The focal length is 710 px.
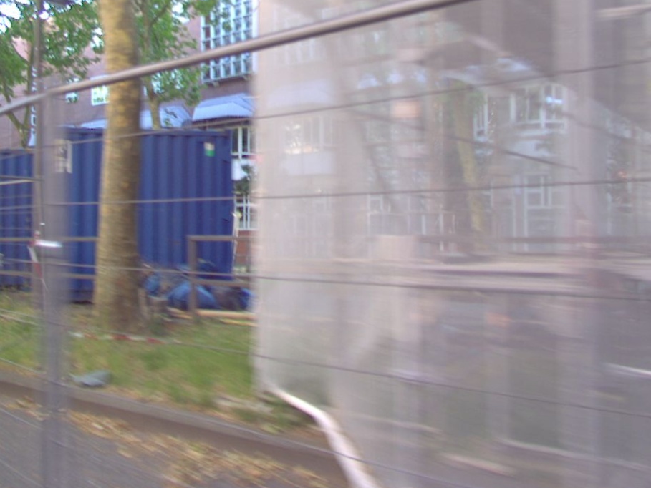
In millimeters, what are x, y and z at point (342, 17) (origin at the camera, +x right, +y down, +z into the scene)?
(31, -443, 1430)

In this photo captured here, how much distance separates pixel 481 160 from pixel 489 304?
1.90ft

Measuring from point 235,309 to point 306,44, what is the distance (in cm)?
782

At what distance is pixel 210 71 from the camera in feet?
5.42

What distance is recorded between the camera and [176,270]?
10832 mm

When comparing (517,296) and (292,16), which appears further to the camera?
(517,296)

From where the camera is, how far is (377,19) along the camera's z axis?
1457 mm

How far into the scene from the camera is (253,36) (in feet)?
4.94

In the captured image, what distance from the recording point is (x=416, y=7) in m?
1.35

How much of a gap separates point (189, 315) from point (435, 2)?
23.4 feet

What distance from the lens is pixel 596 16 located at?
128 inches

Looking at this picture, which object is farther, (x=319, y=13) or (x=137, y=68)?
(x=137, y=68)

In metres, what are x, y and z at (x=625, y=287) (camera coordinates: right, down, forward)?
(1.14, 0.16, 2.89)

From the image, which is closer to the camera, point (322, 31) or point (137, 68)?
point (322, 31)

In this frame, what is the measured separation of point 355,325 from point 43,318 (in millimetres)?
5290

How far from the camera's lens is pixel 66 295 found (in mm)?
10323

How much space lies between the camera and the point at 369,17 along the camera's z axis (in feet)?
4.52

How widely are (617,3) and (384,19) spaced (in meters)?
1.77

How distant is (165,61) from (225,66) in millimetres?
148

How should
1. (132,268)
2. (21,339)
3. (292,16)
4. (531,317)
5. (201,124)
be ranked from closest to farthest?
(292,16)
(201,124)
(531,317)
(132,268)
(21,339)

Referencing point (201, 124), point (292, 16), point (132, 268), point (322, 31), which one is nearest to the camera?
point (292, 16)

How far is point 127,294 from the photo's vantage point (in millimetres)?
7867

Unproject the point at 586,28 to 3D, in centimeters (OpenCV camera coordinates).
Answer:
(99, -81, 283)
